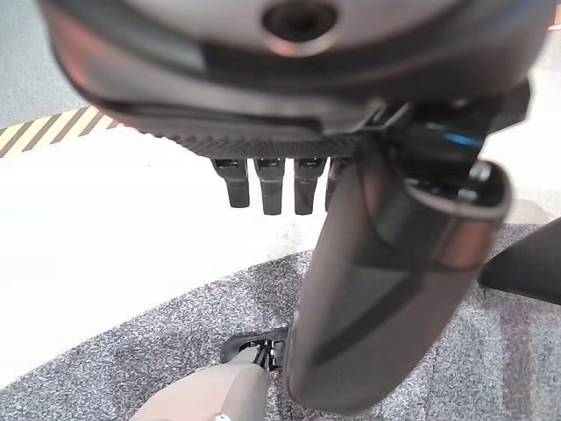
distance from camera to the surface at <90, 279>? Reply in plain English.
Roughly 50.3 cm.
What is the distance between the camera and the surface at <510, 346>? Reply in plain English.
Its depth is about 54.0 cm.
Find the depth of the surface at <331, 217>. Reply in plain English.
Roughly 8.2 cm.
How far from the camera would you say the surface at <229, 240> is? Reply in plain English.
Depth: 53.6 cm.
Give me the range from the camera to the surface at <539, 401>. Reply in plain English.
About 50.9 cm from the camera.
